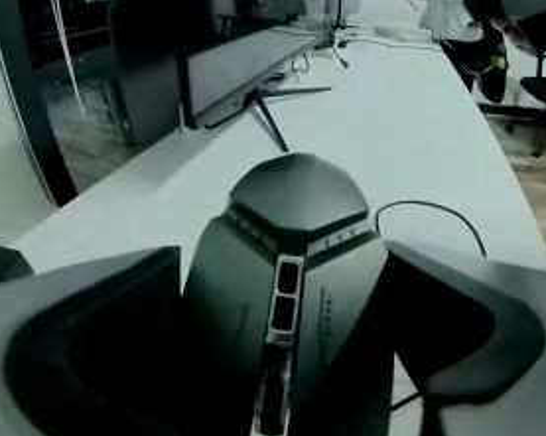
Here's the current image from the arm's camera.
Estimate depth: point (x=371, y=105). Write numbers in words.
Sixty-one centimetres.

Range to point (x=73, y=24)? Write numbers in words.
Fifty-three centimetres.

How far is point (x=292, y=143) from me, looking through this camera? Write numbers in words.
Fifty-one centimetres.

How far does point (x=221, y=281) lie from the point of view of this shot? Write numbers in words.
Eleven centimetres.

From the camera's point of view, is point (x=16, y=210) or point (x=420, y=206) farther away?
Point (x=16, y=210).

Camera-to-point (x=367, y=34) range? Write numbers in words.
One hundred twenty-four centimetres.

